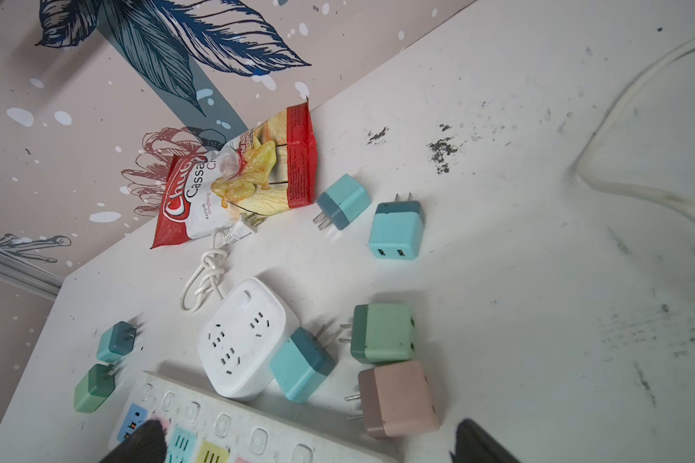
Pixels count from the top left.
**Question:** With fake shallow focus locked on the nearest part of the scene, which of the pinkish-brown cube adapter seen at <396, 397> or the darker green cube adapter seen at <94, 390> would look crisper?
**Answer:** The pinkish-brown cube adapter.

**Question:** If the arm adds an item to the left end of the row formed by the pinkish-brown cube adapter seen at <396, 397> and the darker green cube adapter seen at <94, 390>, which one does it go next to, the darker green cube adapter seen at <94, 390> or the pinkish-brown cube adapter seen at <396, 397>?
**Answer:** The darker green cube adapter.

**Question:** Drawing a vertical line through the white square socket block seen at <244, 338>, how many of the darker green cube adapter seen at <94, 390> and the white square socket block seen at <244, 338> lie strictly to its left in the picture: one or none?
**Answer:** One.

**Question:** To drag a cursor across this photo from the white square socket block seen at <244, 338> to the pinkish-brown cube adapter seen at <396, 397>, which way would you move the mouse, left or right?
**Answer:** Right.

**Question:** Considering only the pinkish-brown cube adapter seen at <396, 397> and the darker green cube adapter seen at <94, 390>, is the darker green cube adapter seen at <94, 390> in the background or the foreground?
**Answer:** The background.

